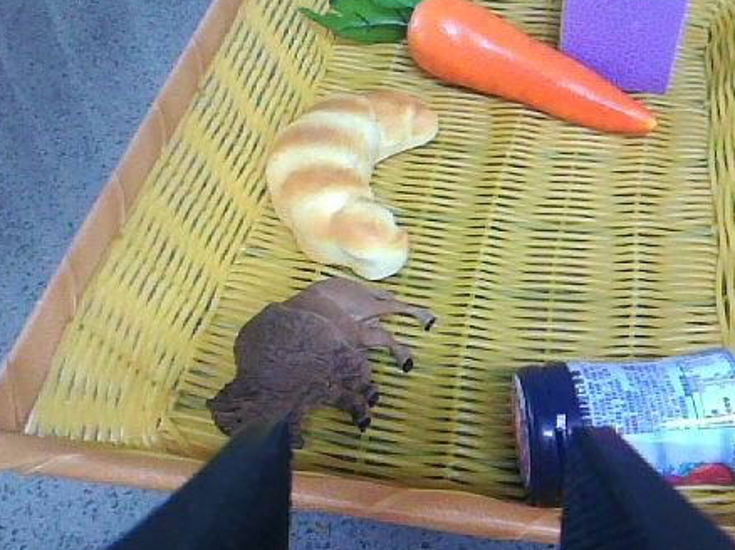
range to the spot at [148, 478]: 24.4 cm.
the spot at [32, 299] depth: 39.0 cm.
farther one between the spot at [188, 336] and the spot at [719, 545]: The spot at [188, 336].
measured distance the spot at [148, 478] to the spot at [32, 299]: 17.7 cm.
